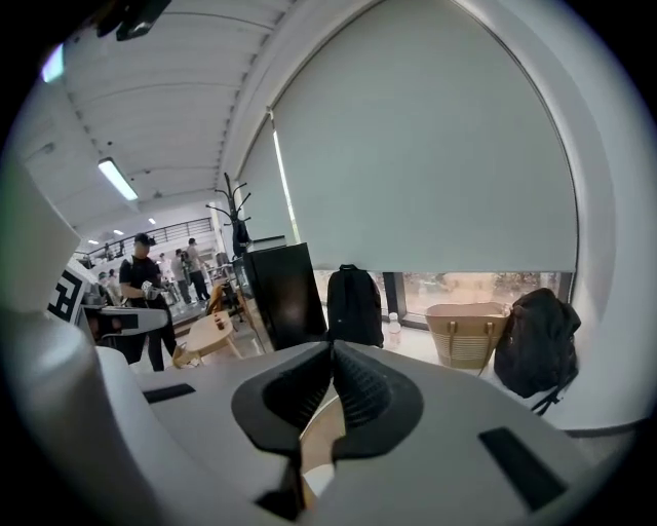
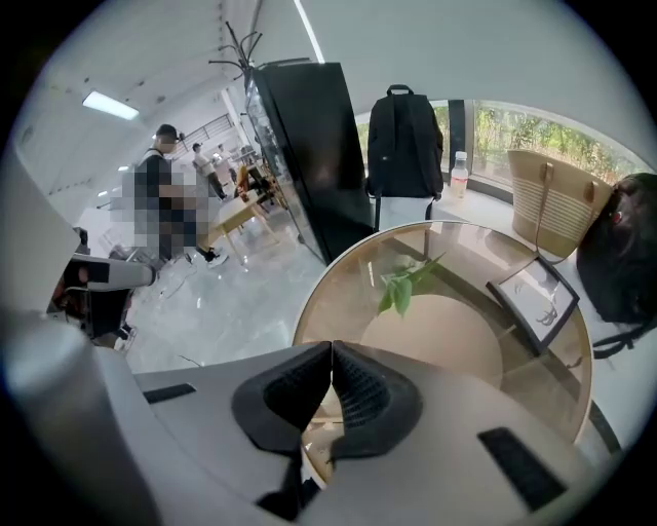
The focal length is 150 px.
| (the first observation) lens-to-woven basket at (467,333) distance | 49 cm |
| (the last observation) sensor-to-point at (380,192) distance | 70 cm |
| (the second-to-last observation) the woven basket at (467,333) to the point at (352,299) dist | 64 cm |
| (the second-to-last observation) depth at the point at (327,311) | 103 cm |
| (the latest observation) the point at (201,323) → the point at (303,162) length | 148 cm |
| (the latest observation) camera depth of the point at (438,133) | 48 cm |
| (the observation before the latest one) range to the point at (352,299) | 96 cm |
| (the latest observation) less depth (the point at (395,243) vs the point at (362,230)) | the point at (395,243) |
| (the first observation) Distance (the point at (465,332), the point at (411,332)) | 44 cm |
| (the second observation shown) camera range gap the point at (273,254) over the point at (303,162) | 83 cm |
